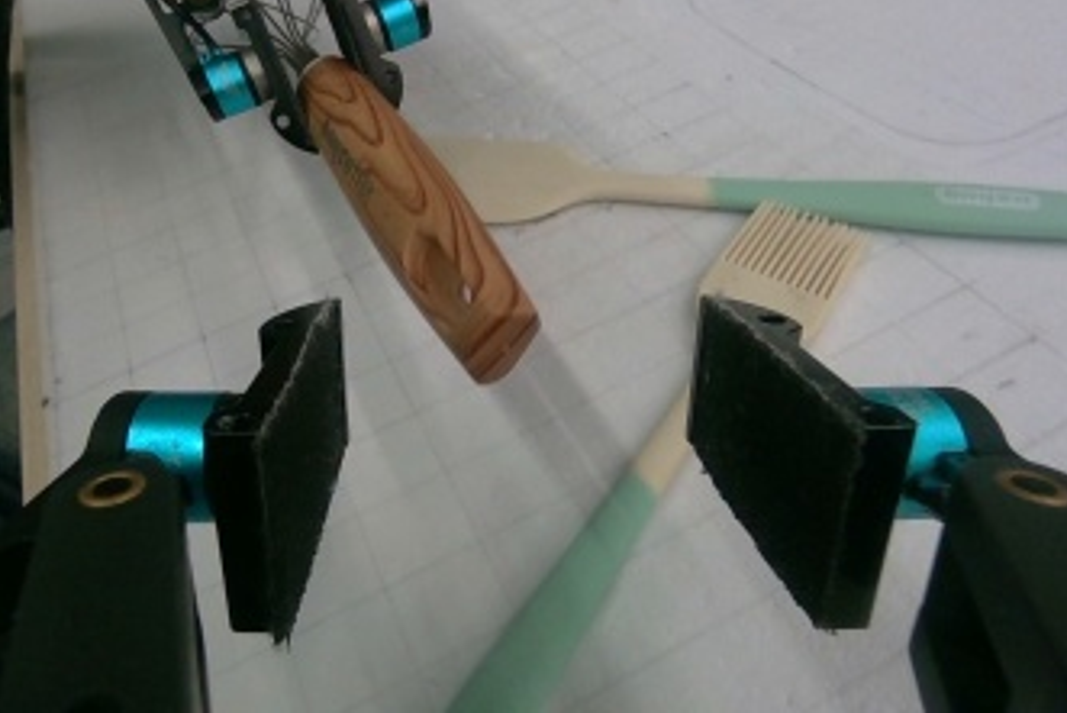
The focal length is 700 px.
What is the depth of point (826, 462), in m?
0.072
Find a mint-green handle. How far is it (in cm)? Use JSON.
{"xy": [517, 675], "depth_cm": 13.7}
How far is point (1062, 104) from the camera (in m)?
0.217
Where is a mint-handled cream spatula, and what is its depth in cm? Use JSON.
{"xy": [527, 179], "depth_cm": 23.3}
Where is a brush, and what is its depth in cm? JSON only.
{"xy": [781, 269], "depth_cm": 18.5}
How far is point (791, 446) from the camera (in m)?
0.079
